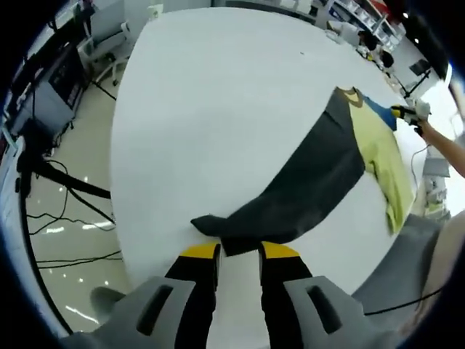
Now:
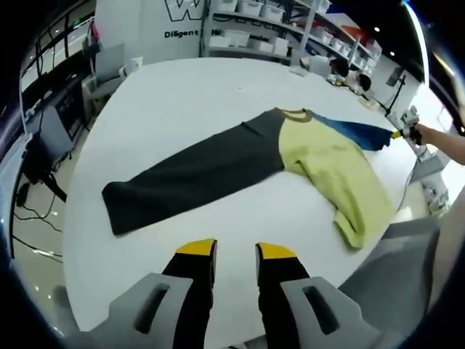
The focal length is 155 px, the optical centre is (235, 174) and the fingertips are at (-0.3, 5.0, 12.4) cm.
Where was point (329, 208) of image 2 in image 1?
[384, 201]
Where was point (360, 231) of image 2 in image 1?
[398, 221]
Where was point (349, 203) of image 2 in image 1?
[395, 197]
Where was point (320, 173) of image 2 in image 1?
[384, 171]
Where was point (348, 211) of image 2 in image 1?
[395, 205]
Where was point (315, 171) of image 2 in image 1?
[382, 170]
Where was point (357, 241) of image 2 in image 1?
[396, 228]
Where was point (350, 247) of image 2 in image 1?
[391, 233]
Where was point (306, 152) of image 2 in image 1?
[377, 151]
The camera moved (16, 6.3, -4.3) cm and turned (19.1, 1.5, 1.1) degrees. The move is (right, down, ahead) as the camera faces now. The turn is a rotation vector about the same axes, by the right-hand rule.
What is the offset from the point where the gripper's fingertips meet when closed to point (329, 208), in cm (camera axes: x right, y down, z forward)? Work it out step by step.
Match in image 1: (384, 201)
Lens distortion: too large to triangulate
Depth by eye ≈ 24.1 cm
Right of the camera ≈ 17.3 cm
Down from the camera ≈ 6.2 cm
From the fingertips = (right, down, depth) - fingertips = (17.3, 6.2, 24.1) - (-0.3, 5.0, 12.4) = (17.6, 1.2, 11.7) cm
If I closed now, would that point be between the fingertips? no
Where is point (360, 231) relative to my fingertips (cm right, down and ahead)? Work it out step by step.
Match in image 1: (398, 221)
Lens distortion: too large to triangulate
Depth by eye ≈ 19.6 cm
Right of the camera ≈ 22.4 cm
Down from the camera ≈ 10.3 cm
From the fingertips = (right, down, depth) - fingertips = (22.4, 10.3, 19.6) - (-0.3, 5.0, 12.4) = (22.7, 5.3, 7.2) cm
If I closed now, would that point be between the fingertips? no
